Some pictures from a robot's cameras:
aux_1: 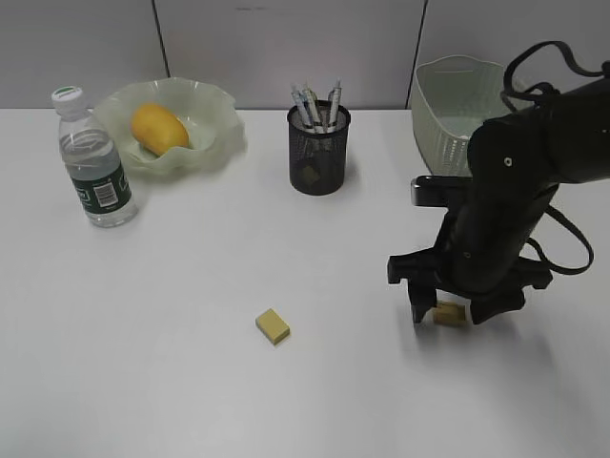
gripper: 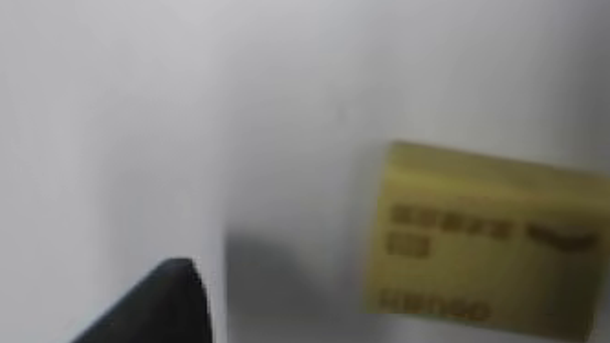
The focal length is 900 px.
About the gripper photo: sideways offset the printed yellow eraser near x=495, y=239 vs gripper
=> right 0.8 centimeters
